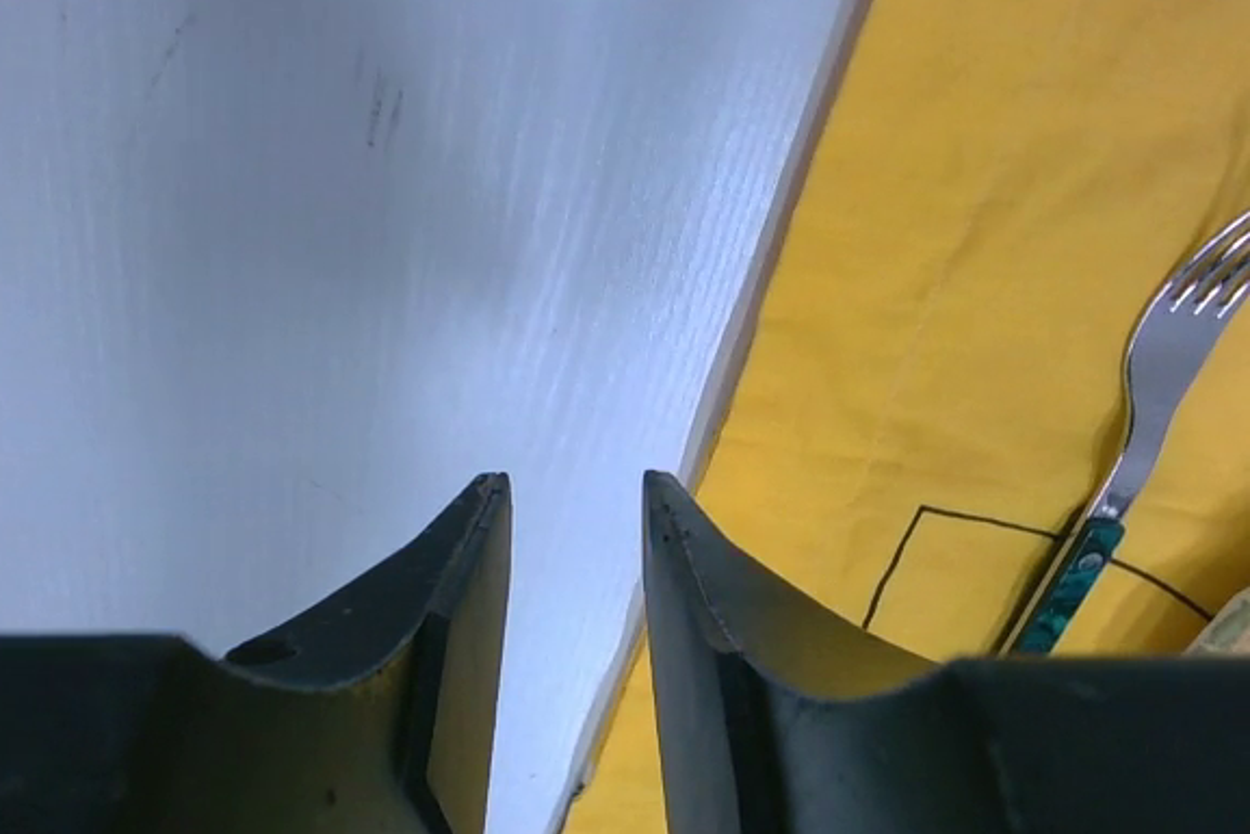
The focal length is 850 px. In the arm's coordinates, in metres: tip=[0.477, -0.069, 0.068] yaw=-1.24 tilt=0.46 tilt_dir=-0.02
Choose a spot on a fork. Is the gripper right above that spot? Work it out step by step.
Fork: at (1147, 384)
Where the gripper would land: (542, 384)
Gap right in the picture ≈ 0.154 m
Gap up in the picture ≈ -0.012 m
Picture right, in the arm's axes = (cos(yaw), sin(yaw)) = (cos(-1.24), sin(-1.24)) = (0.325, -0.946)
Picture up, in the arm's axes = (-sin(yaw), cos(yaw)) = (0.946, 0.325)
Move = gap right × picture right + gap up × picture up = 0.154 × (0.325, -0.946) + (-0.012) × (0.946, 0.325) = (0.039, -0.150) m
New position = tip + move = (0.477, -0.069) + (0.039, -0.150) = (0.516, -0.219) m
Distance to move = √(0.039² + (-0.150)²) = 0.155 m
Lined up (within 0.02 m)? 0.155 ≥ 0.02, so no
